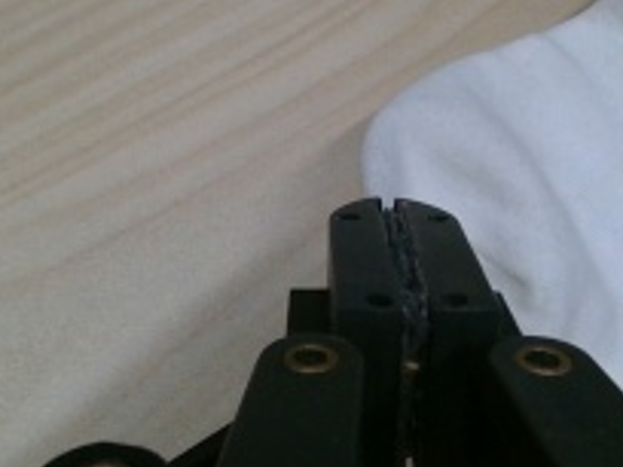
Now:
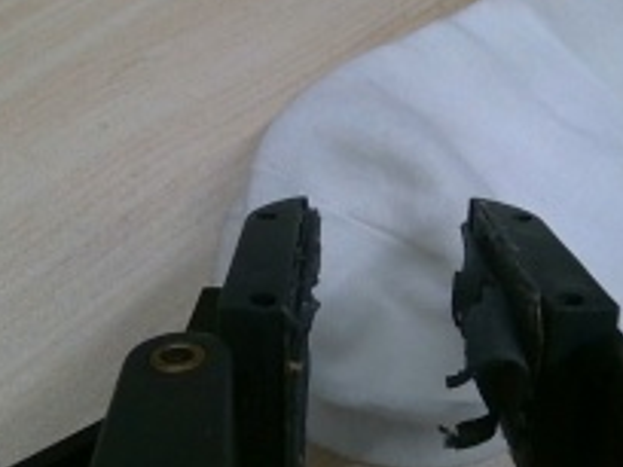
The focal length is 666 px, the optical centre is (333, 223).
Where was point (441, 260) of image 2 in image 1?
moved
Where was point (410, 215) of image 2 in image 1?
moved
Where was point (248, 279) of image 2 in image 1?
on the gripper
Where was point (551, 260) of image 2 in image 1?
on the gripper
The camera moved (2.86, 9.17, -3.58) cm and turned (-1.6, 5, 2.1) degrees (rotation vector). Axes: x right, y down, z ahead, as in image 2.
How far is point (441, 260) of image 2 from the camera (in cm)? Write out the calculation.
Match in image 1: it moved, so can't triangulate
Depth ≈ 10.5 cm
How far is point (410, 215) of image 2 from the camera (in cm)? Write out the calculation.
Match in image 1: it moved, so can't triangulate
Depth ≈ 10.9 cm
